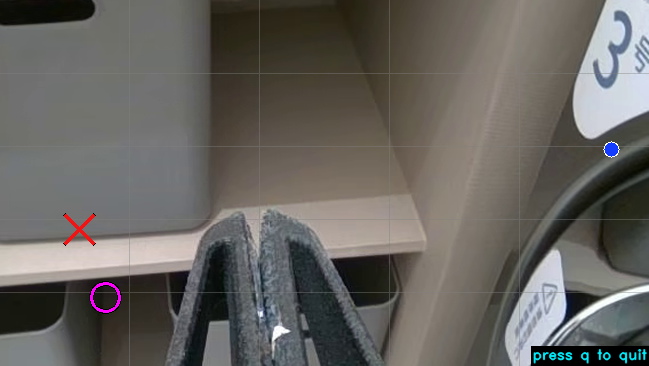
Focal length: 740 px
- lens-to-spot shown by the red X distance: 69.1 centimetres
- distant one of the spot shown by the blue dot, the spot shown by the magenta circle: The spot shown by the magenta circle
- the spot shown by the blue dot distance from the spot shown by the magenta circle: 90.3 centimetres
